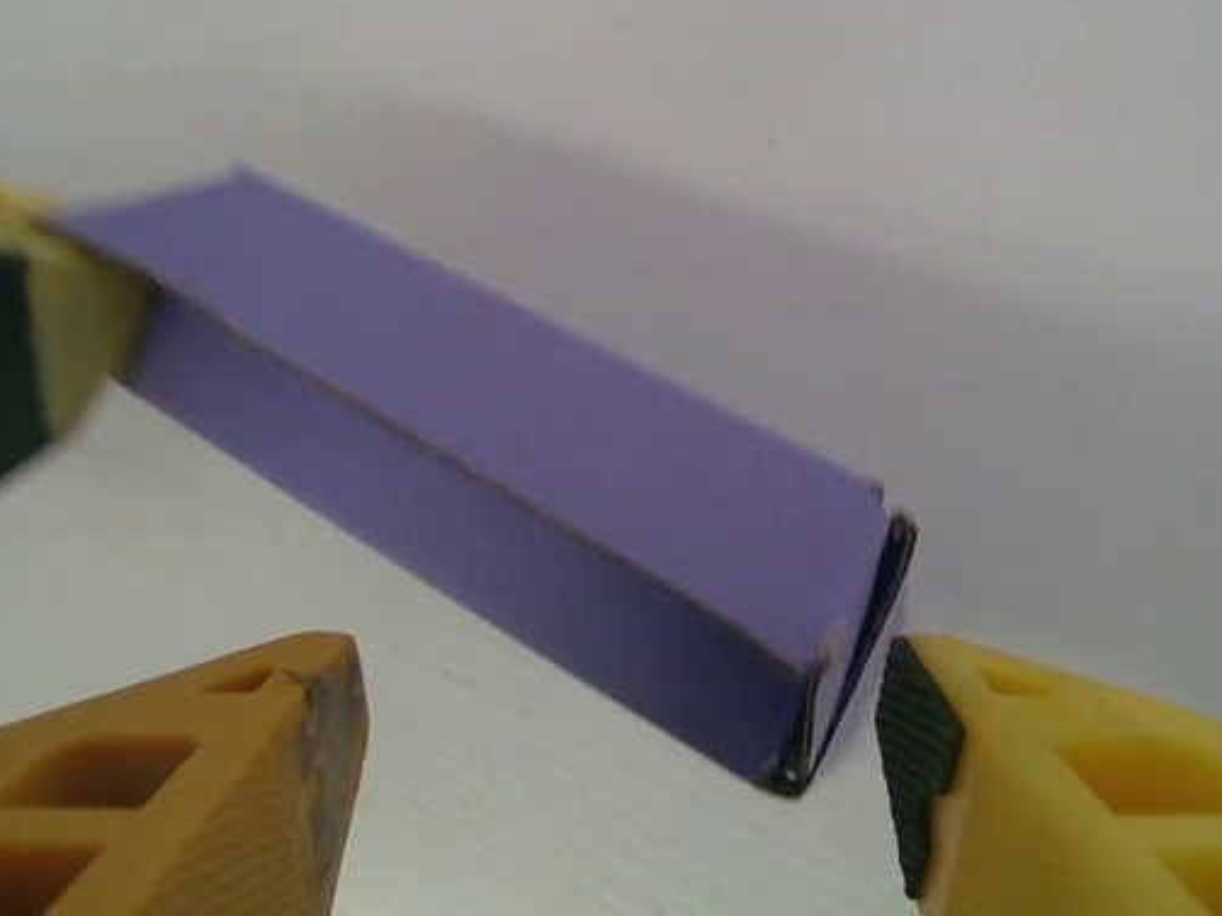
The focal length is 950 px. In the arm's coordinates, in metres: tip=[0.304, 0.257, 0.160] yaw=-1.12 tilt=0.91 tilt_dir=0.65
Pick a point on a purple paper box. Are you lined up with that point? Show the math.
Purple paper box: pixel (705, 569)
Where the gripper would land, going straight down: (718, 714)
Error right in the picture ≈ 0.005 m
Error up in the picture ≈ 0.017 m
Picture right, in the arm's axes = (cos(yaw), sin(yaw)) = (cos(-1.12), sin(-1.12)) = (0.436, -0.900)
Picture up, in the arm's axes = (-sin(yaw), cos(yaw)) = (0.900, 0.436)
Move = error right × picture right + error up × picture up = 0.005 × (0.436, -0.900) + 0.017 × (0.900, 0.436) = (0.017, 0.003) m
Target = tip + move = (0.304, 0.257) + (0.017, 0.003) = (0.321, 0.260) m
Distance to move = √(0.017² + 0.003²) = 0.017 m
Lined up (within 0.02 m)? 0.017 < 0.02, so yes
